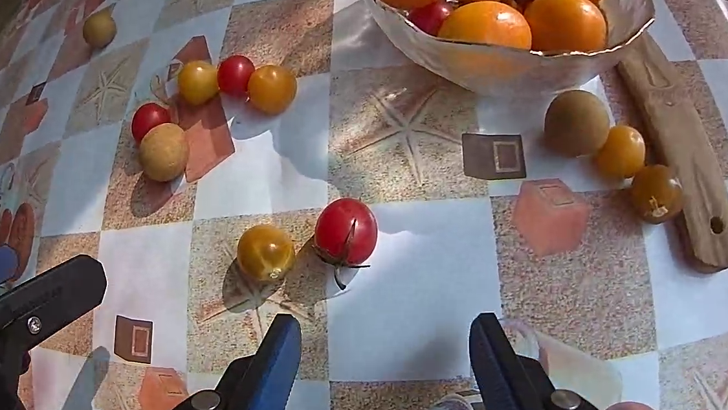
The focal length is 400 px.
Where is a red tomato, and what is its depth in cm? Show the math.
Position in the image: (347, 233)
Opposite edges: (340, 265), (351, 198)
Apparent span = √((351 - 340)² + (265 - 198)²) = 68 px
Actual span ≈ 2.3 cm
Depth = focal length × actual span / apparent span = 400 × 2.3 / 68 = 13.5 cm
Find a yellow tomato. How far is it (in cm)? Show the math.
Position in the image: (266, 252)
Opposite edges: (251, 280), (278, 227)
Apparent span = √((278 - 251)² + (280 - 227)²) = 59 px
Actual span ≈ 2.1 cm
Depth = focal length × actual span / apparent span = 400 × 2.1 / 59 = 14.2 cm
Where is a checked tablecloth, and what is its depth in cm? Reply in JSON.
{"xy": [407, 235], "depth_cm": 14.8}
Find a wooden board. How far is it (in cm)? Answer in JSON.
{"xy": [679, 144], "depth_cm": 13.2}
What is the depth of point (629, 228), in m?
0.136
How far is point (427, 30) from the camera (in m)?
0.150
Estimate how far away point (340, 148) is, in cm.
16.1
